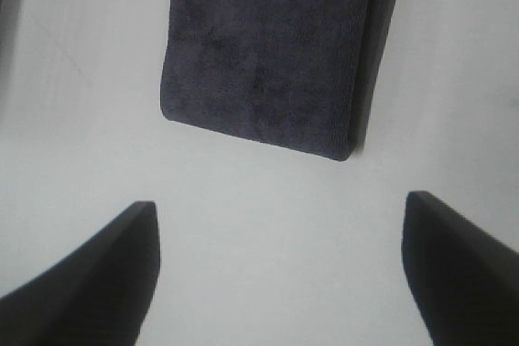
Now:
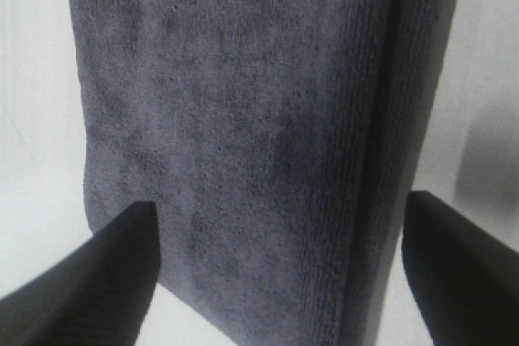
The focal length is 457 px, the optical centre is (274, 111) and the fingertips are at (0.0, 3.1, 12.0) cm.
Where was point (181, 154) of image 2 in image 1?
[250, 32]
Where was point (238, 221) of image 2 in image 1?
[290, 60]
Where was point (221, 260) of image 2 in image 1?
[278, 84]
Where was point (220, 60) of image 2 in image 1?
out of view
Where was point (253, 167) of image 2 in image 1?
[301, 27]
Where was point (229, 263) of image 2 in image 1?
[284, 84]
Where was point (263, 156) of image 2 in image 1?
[308, 20]
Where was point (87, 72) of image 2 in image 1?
out of view
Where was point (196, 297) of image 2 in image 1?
[254, 121]
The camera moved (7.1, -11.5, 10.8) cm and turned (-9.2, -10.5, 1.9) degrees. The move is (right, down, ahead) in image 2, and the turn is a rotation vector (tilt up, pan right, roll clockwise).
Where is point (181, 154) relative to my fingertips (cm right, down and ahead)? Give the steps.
Match in image 1: (250, 32)
Lens distortion: small
Corrected for the turn = (250, 32) rotated by (9.2, 10.5, -1.9) degrees = (331, -48)
Parallax in y = -48 − 154 = -202 px
Pixels from centre = -48 − 111 = -159 px
Depth = (focal length × move down − pixels from centre × move ahead) / parallax = (457 × (-11.5) − (-159) × 10.8) / (-202) = (-5255.5 − (-1717.2)) / (-202) = -3538.3 / (-202) = 17.5 cm
Right of the camera = (x − centre x) × depth / focal length = (181 − 274) × 17.5 / 457 = -3.6 cm
Down from the camera = (y − centre y) × depth / focal length = (154 − 111) × 17.5 / 457 = 1.6 cm
From the fingertips = (right, down, depth) − fingertips = (-3.6, 1.6, 17.5) − (0.0, 3.1, 12.0) = (-3.6, -1.5, 5.5) cm
Between the fingers? no
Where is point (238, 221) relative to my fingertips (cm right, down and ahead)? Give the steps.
Match in image 1: (290, 60)
Lens distortion: small
Corrected for the turn = (290, 60) rotated by (9.2, 10.5, -1.9) degrees = (374, -21)
Parallax in y = -21 − 221 = -242 px
Pixels from centre = -21 − 111 = -132 px
Depth = (focal length × move down − pixels from centre × move ahead) / parallax = (457 × (-11.5) − (-132) × 10.8) / (-242) = (-5255.5 − (-1425.6)) / (-242) = -3829.9 / (-242) = 15.8 cm
Right of the camera = (x − centre x) × depth / focal length = (238 − 274) × 15.8 / 457 = -1.2 cm
Down from the camera = (y − centre y) × depth / focal length = (221 − 111) × 15.8 / 457 = 3.8 cm
From the fingertips = (right, down, depth) − fingertips = (-1.2, 3.8, 15.8) − (0.0, 3.1, 12.0) = (-1.2, 0.7, 3.8) cm
Between the fingers? no
